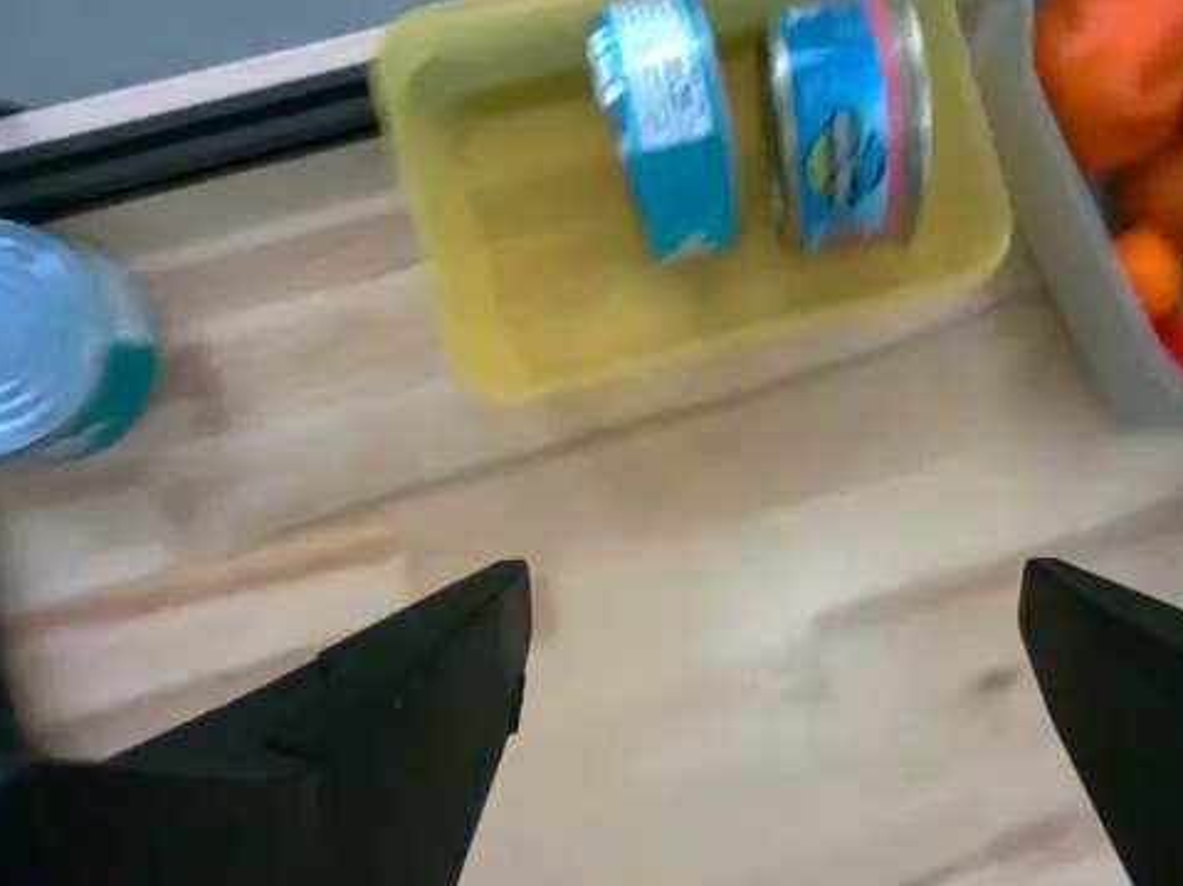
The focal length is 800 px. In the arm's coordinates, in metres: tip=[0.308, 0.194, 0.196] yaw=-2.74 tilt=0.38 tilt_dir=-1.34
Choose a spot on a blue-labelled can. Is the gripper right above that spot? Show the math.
Blue-labelled can: pixel (648, 45)
Spot straight below the gripper: (700, 509)
Gap right in the picture ≈ -0.020 m
Gap up in the picture ≈ 0.139 m
Picture right, in the arm's axes = (cos(yaw), sin(yaw)) = (cos(-2.74), sin(-2.74)) = (-0.920, -0.391)
Picture up, in the arm's axes = (-sin(yaw), cos(yaw)) = (0.391, -0.920)
Move = gap right × picture right + gap up × picture up = -0.020 × (-0.920, -0.391) + 0.139 × (0.391, -0.920) = (0.073, -0.120) m
New position = tip + move = (0.308, 0.194) + (0.073, -0.120) = (0.381, 0.074) m
Distance to move = √(0.073² + (-0.120)²) = 0.140 m
Lined up (within 0.02 m)? 0.140 ≥ 0.02, so no
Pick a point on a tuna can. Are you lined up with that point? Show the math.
Tuna can: pixel (845, 99)
Spot straight below the gripper: (700, 509)
Gap right in the picture ≈ 0.038 m
Gap up in the picture ≈ 0.126 m
Picture right, in the arm's axes = (cos(yaw), sin(yaw)) = (cos(-2.74), sin(-2.74)) = (-0.920, -0.391)
Picture up, in the arm's axes = (-sin(yaw), cos(yaw)) = (0.391, -0.920)
Move = gap right × picture right + gap up × picture up = 0.038 × (-0.920, -0.391) + 0.126 × (0.391, -0.920) = (0.014, -0.131) m
New position = tip + move = (0.308, 0.194) + (0.014, -0.131) = (0.322, 0.063) m
Distance to move = √(0.014² + (-0.131)²) = 0.132 m
Lined up (within 0.02 m)? 0.132 ≥ 0.02, so no
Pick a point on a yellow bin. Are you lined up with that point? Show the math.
Yellow bin: pixel (566, 314)
Spot straight below the gripper: (700, 509)
Gap right in the picture ≈ -0.052 m
Gap up in the picture ≈ 0.077 m
Picture right, in the arm's axes = (cos(yaw), sin(yaw)) = (cos(-2.74), sin(-2.74)) = (-0.920, -0.391)
Picture up, in the arm's axes = (-sin(yaw), cos(yaw)) = (0.391, -0.920)
Move = gap right × picture right + gap up × picture up = -0.052 × (-0.920, -0.391) + 0.077 × (0.391, -0.920) = (0.078, -0.051) m
New position = tip + move = (0.308, 0.194) + (0.078, -0.051) = (0.386, 0.143) m
Distance to move = √(0.078² + (-0.051)²) = 0.093 m
Lined up (within 0.02 m)? 0.093 ≥ 0.02, so no
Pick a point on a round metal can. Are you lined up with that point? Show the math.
Round metal can: pixel (35, 331)
Spot straight below the gripper: (700, 509)
Gap right in the picture ≈ -0.231 m
Gap up in the picture ≈ 0.063 m
Picture right, in the arm's axes = (cos(yaw), sin(yaw)) = (cos(-2.74), sin(-2.74)) = (-0.920, -0.391)
Picture up, in the arm's axes = (-sin(yaw), cos(yaw)) = (0.391, -0.920)
Move = gap right × picture right + gap up × picture up = -0.231 × (-0.920, -0.391) + 0.063 × (0.391, -0.920) = (0.237, 0.032) m
New position = tip + move = (0.308, 0.194) + (0.237, 0.032) = (0.545, 0.226) m
Distance to move = √(0.237² + 0.032²) = 0.239 m
Lined up (within 0.02 m)? 0.239 ≥ 0.02, so no
